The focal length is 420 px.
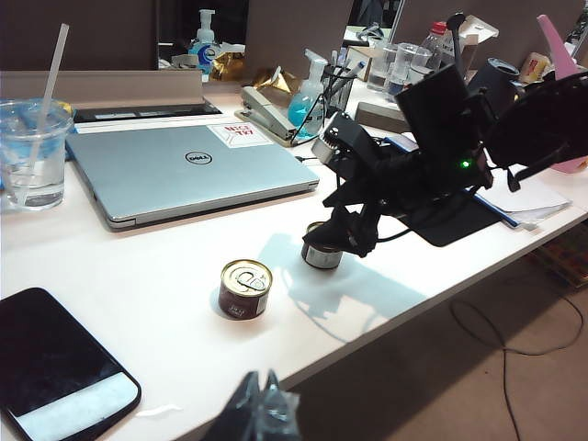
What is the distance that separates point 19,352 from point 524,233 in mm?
717

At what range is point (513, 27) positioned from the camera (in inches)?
54.34

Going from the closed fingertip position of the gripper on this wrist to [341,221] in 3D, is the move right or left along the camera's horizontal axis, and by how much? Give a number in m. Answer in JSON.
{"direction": "right", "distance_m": 0.050}

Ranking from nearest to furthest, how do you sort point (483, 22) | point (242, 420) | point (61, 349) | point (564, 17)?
point (242, 420) → point (61, 349) → point (483, 22) → point (564, 17)

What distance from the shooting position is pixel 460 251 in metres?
0.629

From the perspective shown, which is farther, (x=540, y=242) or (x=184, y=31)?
(x=184, y=31)

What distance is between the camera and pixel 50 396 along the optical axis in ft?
1.063

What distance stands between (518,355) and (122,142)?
1553 millimetres

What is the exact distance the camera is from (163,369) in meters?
0.373

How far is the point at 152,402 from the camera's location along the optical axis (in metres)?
0.347

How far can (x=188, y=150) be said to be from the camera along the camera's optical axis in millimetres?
663

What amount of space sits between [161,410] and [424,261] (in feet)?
1.277

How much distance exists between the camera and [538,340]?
1651 millimetres

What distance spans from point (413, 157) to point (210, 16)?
845mm

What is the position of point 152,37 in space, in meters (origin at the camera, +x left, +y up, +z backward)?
(0.289, 0.358, -0.814)

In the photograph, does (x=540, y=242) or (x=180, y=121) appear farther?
(x=180, y=121)

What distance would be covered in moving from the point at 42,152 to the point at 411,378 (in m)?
1.261

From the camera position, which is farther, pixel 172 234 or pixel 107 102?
pixel 107 102

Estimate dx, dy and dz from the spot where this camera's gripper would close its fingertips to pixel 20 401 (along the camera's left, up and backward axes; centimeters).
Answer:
(20.4, -9.9, -22.1)

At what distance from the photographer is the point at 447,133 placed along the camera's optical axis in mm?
384

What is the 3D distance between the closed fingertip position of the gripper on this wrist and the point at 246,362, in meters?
0.319

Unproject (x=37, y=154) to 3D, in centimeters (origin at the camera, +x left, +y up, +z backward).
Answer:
(29.5, 7.5, -46.8)

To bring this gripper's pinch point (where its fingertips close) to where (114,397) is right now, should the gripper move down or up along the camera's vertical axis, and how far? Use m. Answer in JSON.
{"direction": "down", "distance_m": 0.103}

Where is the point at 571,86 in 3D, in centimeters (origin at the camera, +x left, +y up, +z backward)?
(-20.6, 10.3, -32.0)

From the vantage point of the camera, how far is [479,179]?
0.389 metres

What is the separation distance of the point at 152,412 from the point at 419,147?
1.101 ft

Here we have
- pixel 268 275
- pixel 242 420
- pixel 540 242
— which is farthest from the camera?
pixel 540 242
